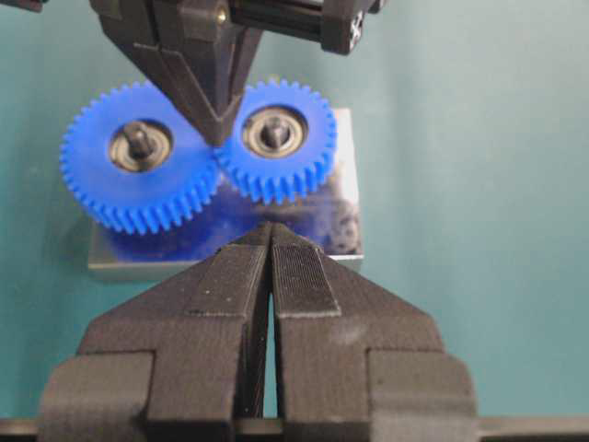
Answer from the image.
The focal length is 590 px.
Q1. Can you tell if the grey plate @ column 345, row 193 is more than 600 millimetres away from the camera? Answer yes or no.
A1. no

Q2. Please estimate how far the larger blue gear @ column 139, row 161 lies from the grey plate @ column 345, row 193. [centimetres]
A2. I get 11.1 centimetres.

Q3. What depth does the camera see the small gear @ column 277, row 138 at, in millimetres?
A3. Maybe 271 millimetres.

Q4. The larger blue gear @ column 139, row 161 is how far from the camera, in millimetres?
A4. 283 millimetres, roughly.

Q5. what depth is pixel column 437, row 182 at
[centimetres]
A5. Depth: 34.8 centimetres.

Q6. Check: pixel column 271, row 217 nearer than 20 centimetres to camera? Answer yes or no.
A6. no

